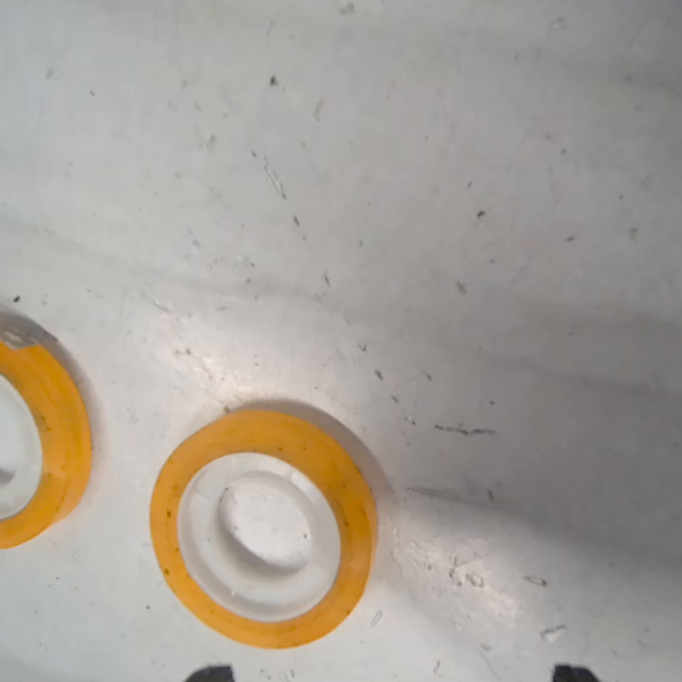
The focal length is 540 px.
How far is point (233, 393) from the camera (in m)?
0.13
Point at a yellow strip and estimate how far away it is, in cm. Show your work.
Position in the image: (253, 432)
Endpoints: (241, 641), (283, 414)
Apparent size = √((283 − 241)² + (641 − 414)²) = 231 px
True size ≈ 5.4 cm
Distance = focal length × true size ÷ apparent size = 540 × 5.4 ÷ 231 = 12.6 cm
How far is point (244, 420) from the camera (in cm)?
12.1
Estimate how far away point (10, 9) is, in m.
0.12
